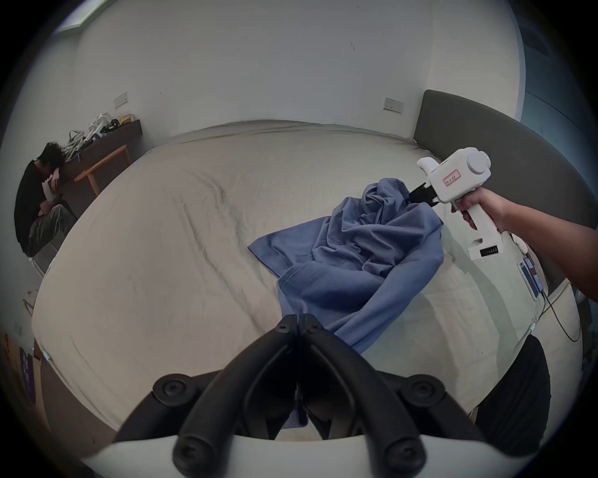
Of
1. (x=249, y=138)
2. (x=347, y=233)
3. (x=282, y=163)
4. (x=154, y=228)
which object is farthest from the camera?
(x=249, y=138)

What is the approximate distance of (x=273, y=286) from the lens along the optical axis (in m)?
0.243

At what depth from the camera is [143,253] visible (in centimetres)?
25.9

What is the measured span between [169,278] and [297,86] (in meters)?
1.296

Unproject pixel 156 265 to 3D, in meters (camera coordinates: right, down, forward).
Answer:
(-0.252, 0.046, 0.245)

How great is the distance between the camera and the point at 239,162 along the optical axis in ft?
1.764

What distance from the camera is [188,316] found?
0.646 feet

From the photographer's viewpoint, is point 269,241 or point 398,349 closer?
point 398,349

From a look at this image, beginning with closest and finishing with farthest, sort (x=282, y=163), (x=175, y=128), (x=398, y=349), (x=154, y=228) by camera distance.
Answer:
(x=398, y=349)
(x=154, y=228)
(x=282, y=163)
(x=175, y=128)

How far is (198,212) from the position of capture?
0.346 m

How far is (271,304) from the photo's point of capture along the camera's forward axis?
22.3 cm

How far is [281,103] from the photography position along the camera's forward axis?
38.49 inches

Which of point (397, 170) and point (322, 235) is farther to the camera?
point (397, 170)

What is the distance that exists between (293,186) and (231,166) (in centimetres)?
24.3

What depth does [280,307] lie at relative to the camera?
0.221m

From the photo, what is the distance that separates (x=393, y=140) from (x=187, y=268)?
53.91 inches

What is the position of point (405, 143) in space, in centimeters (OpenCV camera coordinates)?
(75.4, -68.4, 99.6)

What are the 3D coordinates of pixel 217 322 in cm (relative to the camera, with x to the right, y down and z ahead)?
(-10.6, 10.7, 19.8)

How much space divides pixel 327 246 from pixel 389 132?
1433mm

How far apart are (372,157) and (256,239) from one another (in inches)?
24.74

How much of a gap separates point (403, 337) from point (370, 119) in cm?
144.3

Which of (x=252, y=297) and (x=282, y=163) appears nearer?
(x=252, y=297)

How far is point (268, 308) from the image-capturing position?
8.64 inches
